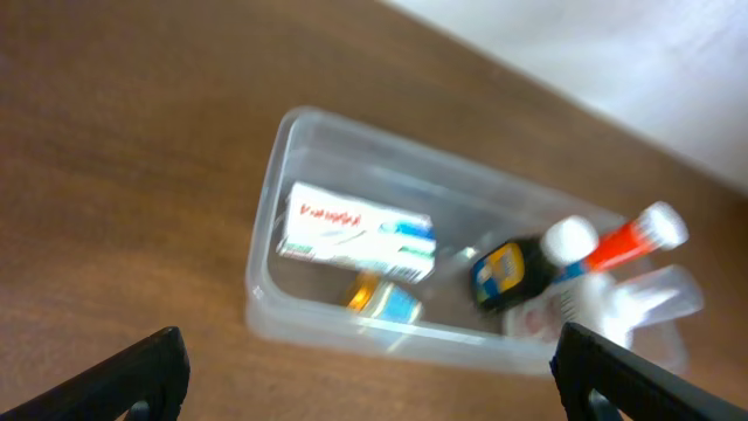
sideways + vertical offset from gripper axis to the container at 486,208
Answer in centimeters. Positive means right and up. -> 9.5, -7.0
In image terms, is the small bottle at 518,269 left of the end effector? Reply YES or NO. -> NO
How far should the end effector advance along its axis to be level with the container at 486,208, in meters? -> 0.224
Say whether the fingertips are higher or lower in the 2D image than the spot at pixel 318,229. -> lower
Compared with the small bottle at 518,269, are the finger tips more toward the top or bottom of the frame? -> bottom
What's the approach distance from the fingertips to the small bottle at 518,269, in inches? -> 7.2
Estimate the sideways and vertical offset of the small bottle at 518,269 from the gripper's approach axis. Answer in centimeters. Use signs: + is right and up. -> 11.5, -10.4
